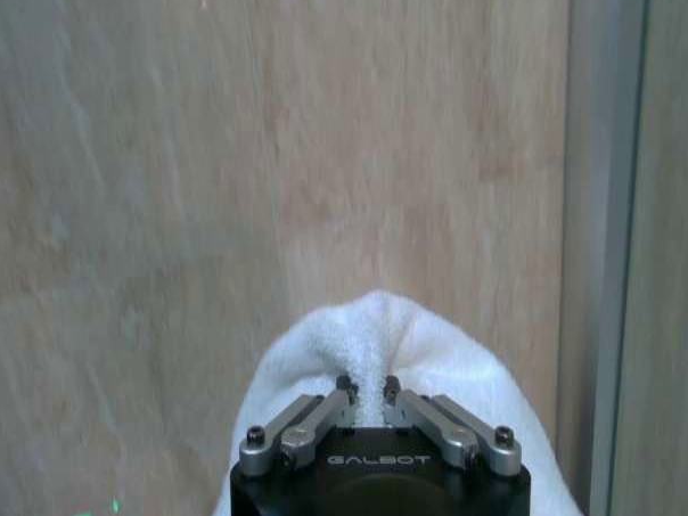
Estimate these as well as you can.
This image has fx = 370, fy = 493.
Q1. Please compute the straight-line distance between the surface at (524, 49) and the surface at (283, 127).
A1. About 19.7 centimeters apart.

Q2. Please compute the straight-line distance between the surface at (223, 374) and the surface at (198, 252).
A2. About 7.0 centimeters apart.

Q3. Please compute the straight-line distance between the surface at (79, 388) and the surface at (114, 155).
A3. About 11.9 centimeters apart.

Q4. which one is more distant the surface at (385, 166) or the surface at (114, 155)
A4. It would be the surface at (385, 166).

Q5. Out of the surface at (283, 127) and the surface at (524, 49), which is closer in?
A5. The surface at (283, 127) is nearer the lens.

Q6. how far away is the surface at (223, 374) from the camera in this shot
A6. It's about 27.2 centimeters away.

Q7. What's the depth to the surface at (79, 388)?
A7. Somewhere near 24.5 centimeters.

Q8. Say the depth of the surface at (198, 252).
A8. 25.3 centimeters from the camera.

